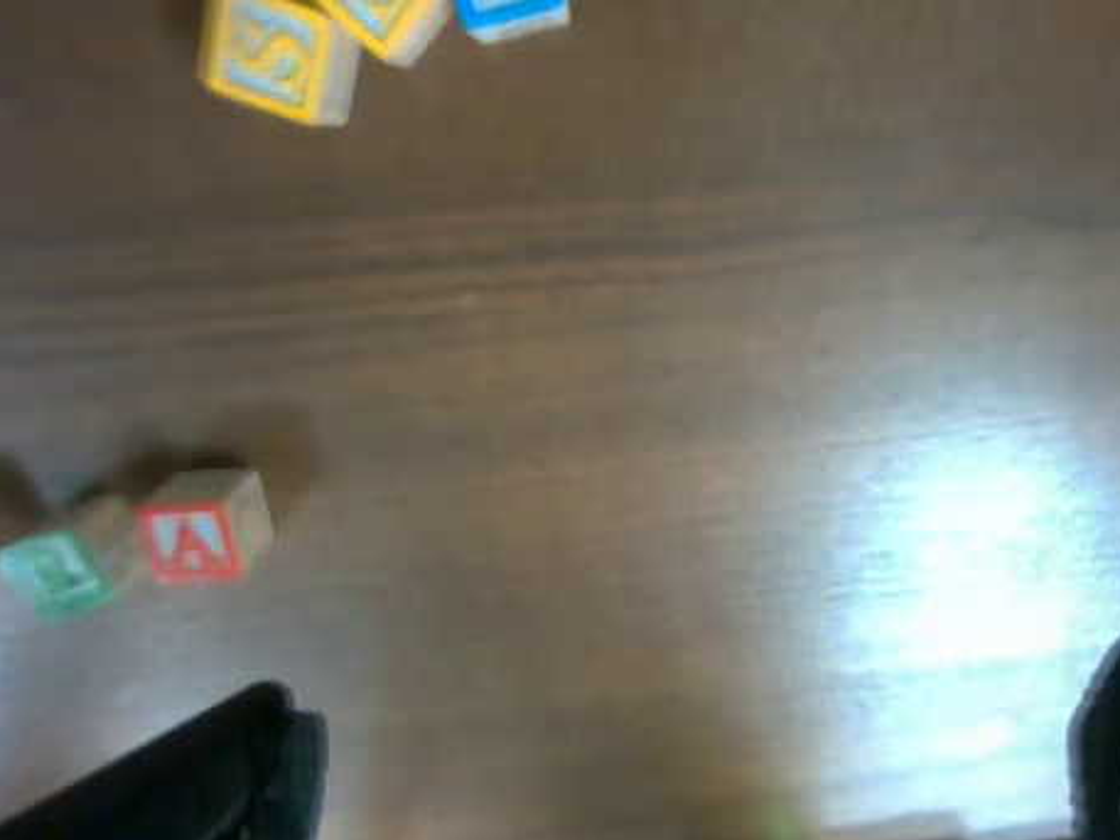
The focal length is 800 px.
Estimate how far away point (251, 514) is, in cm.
29.7
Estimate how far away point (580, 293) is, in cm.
28.7
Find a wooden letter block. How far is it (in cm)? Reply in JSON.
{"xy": [70, 566], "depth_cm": 27.8}
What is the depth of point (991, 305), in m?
0.298
